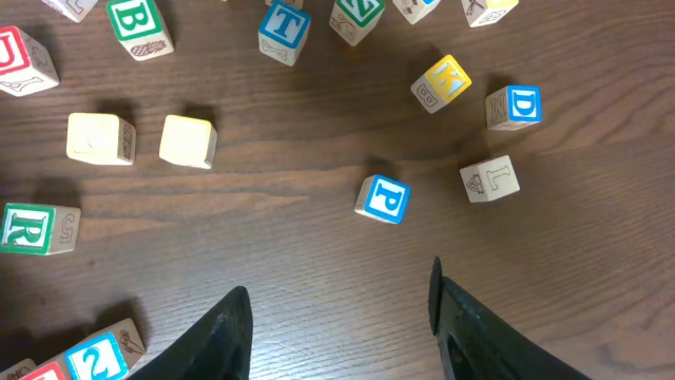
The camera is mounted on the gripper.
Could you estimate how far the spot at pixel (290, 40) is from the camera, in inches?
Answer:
Depth: 9.8 inches.
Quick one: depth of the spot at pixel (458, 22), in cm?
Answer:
Close to 31.0 centimetres.
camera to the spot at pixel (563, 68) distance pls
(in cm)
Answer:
Depth: 32.6 centimetres.
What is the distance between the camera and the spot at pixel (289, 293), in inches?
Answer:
10.4 inches or so.
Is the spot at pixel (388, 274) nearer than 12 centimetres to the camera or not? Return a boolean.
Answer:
false
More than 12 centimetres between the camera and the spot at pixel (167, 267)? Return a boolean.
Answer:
true
